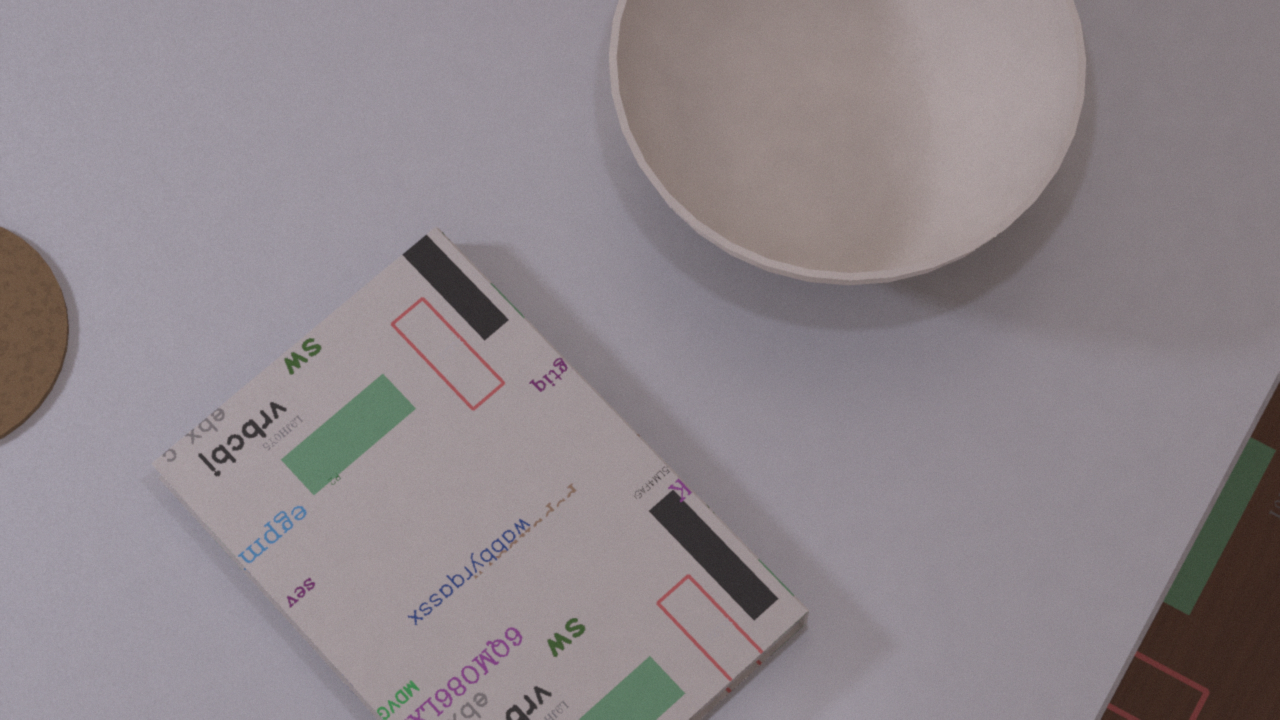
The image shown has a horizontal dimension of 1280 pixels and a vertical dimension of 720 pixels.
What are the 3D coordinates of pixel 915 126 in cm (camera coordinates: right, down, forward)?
(11.2, -9.5, 124.0)

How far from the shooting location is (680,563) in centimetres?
116.1

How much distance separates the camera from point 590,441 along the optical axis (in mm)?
1178

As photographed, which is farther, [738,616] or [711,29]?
[711,29]

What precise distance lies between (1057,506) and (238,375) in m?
0.327

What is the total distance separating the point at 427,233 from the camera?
3.965 ft

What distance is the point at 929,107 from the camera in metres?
1.242

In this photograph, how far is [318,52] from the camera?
1.257 metres

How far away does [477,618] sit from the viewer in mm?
1155

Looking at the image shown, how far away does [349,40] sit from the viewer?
1259 millimetres

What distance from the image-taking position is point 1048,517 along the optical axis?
1.187 meters

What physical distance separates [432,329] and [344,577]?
10.6cm

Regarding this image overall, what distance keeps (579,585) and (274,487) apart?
0.124m

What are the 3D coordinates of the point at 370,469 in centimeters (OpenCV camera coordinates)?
(-10.4, 4.2, 117.5)

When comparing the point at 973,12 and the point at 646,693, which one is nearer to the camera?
the point at 646,693

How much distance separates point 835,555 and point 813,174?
0.159 m

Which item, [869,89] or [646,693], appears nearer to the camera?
[646,693]
